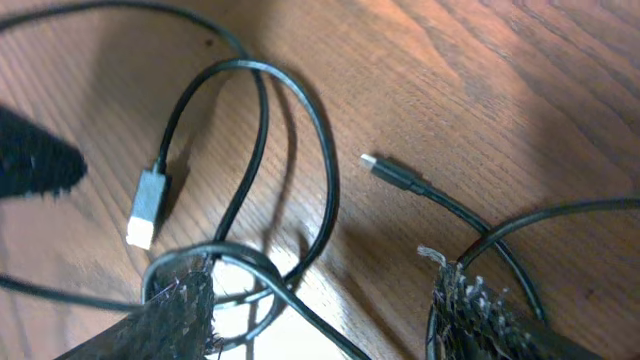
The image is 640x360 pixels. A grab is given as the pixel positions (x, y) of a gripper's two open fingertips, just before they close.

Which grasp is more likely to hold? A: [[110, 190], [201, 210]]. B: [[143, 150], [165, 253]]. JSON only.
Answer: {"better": "A", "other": "slips"}

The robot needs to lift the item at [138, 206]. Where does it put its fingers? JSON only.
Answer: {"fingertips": [[134, 171], [190, 189]]}

